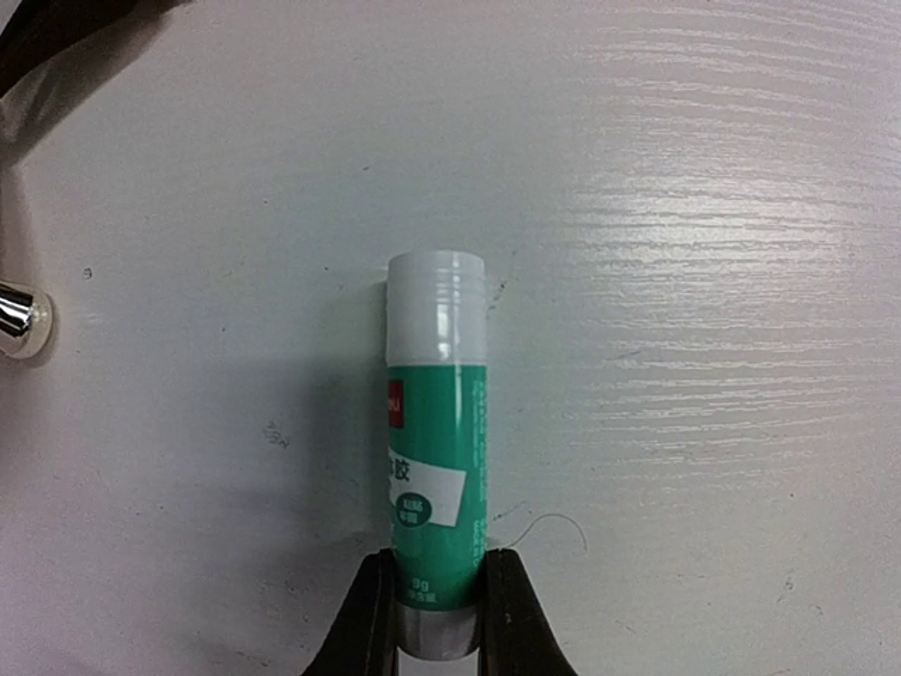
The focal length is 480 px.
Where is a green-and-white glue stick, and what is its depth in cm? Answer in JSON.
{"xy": [437, 288], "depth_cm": 9.0}
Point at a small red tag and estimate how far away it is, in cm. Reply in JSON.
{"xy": [396, 386], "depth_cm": 9.1}
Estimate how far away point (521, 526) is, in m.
0.103
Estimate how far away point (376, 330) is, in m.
0.109
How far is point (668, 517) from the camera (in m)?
0.096
